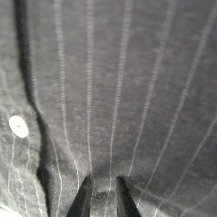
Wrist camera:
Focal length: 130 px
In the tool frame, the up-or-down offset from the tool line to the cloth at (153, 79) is 74mm up.
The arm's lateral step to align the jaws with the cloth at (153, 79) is 23mm to the right.
